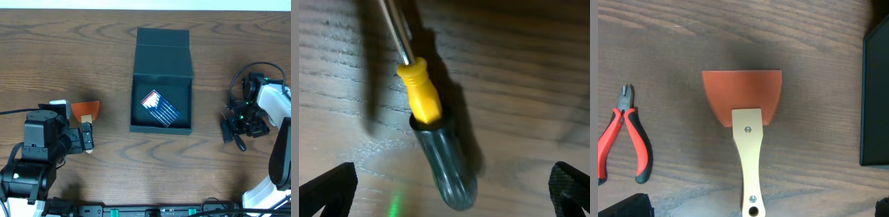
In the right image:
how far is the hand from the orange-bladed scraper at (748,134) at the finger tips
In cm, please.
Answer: 16.4 cm
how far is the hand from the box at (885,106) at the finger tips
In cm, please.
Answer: 21.7 cm
